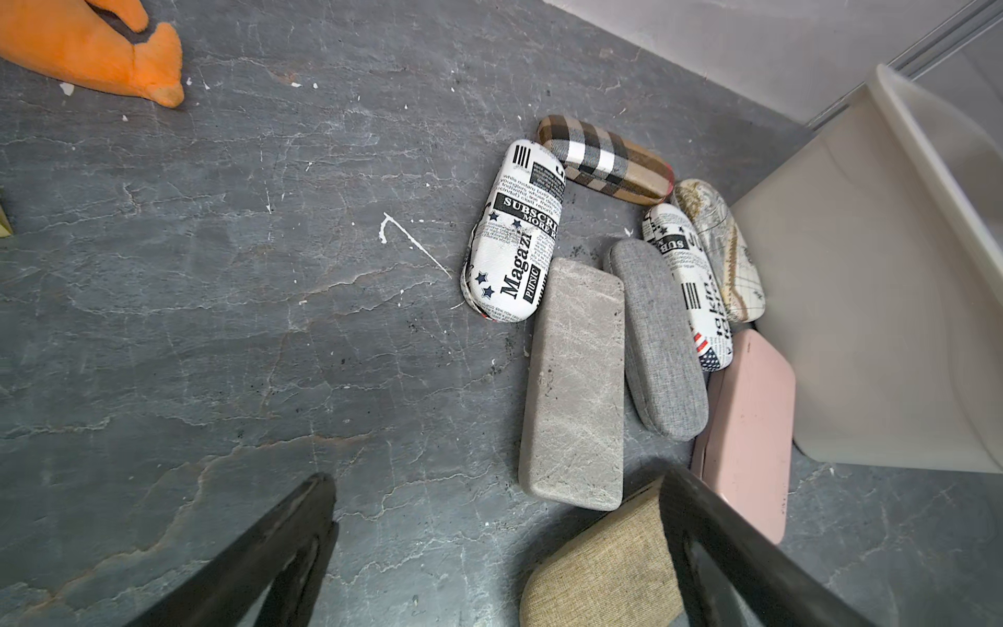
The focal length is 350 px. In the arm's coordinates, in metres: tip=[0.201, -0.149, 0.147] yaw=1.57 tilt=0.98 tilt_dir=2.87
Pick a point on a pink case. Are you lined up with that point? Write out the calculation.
Pink case: at (743, 442)
Where the gripper would land if lowered vertically: (416, 490)
Gap right in the image ≈ 0.250 m
Gap up in the image ≈ 0.029 m
Image right, in the arm's axes = (cos(yaw), sin(yaw)) = (cos(1.57), sin(1.57)) = (0.001, 1.000)
Image up, in the arm's axes = (-sin(yaw), cos(yaw)) = (-1.000, 0.001)
Move = gap right * image right + gap up * image up = 0.250 * (0.001, 1.000) + 0.029 * (-1.000, 0.001) = (-0.029, 0.250) m
New position = tip + move = (0.201, -0.149) + (-0.029, 0.250) = (0.172, 0.101) m
Distance to move = sqrt((-0.029)^2 + 0.250^2) = 0.252 m
Lined up (within 0.02 m)? 0.252 >= 0.02, so no
